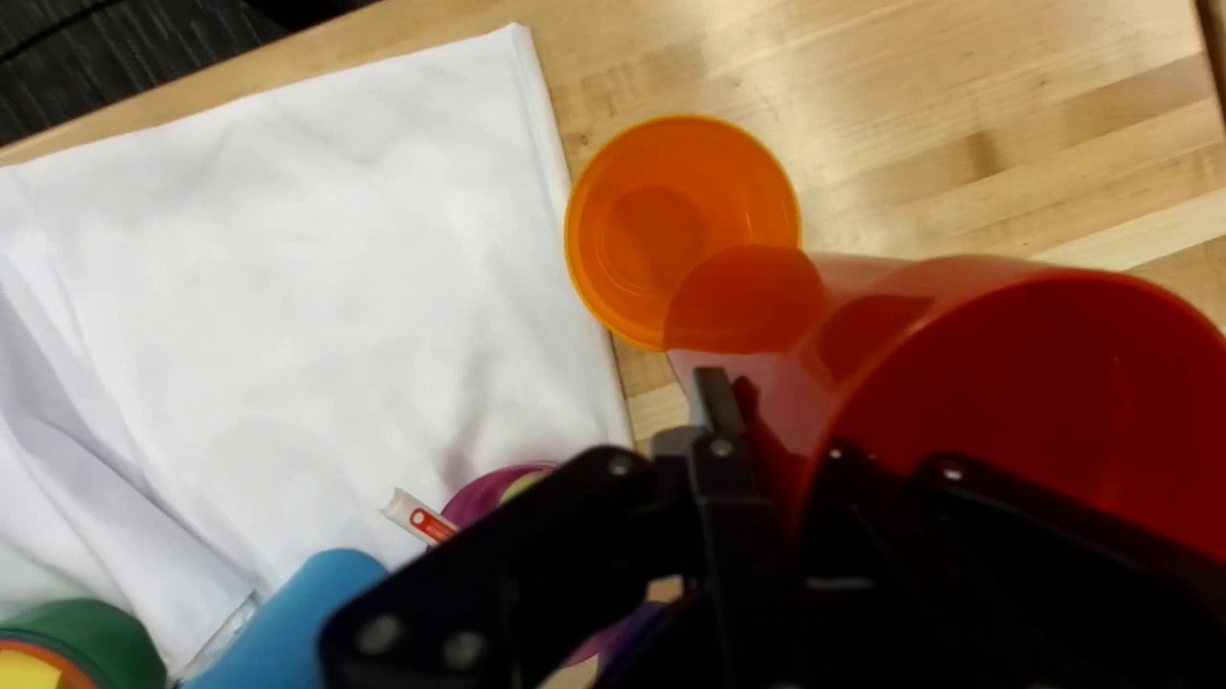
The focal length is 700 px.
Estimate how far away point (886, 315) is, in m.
0.129
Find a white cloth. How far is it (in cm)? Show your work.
Position in the image: (288, 287)
Opposite edges: (207, 111), (326, 549)
Size in the image = √((326 - 207)² + (549 - 111)²) = 454 px
Actual size ≈ 26.2 cm
Depth = focal length × actual size / size in the image = 700 × 26.2 / 454 = 40.4 cm
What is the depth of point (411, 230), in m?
0.401
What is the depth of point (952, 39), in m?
0.398
